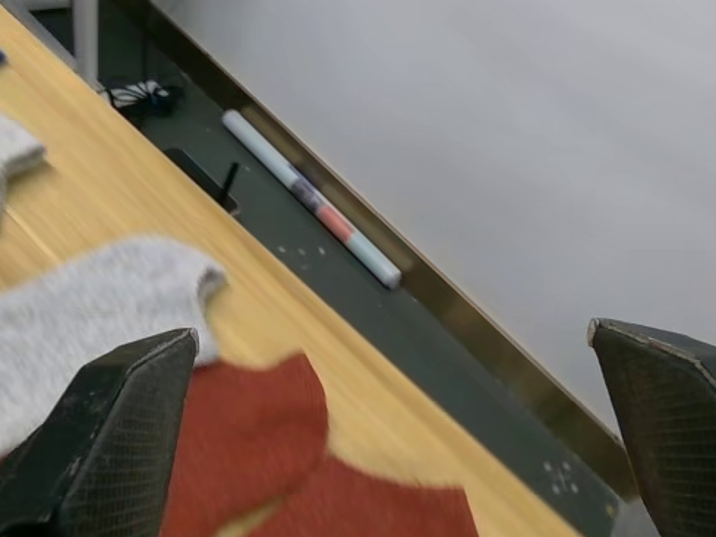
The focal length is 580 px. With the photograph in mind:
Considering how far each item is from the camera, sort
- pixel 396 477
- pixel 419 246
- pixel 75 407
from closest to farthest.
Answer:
pixel 75 407 < pixel 396 477 < pixel 419 246

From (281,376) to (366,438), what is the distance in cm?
5.6

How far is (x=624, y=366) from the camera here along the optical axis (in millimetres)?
94

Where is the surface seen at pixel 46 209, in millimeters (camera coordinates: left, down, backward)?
(186, -35, -336)

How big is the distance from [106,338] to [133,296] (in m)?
0.032

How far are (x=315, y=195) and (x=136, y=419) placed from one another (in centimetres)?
124.0

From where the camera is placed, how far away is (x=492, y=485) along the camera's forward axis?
30.8 cm

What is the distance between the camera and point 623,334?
0.096 meters

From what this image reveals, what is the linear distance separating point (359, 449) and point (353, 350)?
63 mm

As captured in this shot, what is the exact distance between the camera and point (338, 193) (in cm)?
129.0

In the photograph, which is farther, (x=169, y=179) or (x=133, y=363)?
(x=169, y=179)

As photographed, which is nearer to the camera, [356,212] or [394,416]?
[394,416]

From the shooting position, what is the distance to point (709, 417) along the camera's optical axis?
7.1 centimetres

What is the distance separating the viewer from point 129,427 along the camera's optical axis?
7.3 cm

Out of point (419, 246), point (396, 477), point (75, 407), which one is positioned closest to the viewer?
point (75, 407)

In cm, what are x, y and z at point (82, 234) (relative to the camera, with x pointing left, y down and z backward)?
(16.2, -2.0, -33.2)

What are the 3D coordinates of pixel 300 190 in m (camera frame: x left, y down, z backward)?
(0.132, -0.177, -1.314)

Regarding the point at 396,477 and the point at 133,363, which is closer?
the point at 133,363

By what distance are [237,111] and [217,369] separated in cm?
120.4

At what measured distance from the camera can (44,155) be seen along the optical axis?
0.359 meters

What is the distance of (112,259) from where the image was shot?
1.055 feet

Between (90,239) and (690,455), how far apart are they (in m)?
0.329

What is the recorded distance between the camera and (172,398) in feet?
0.297
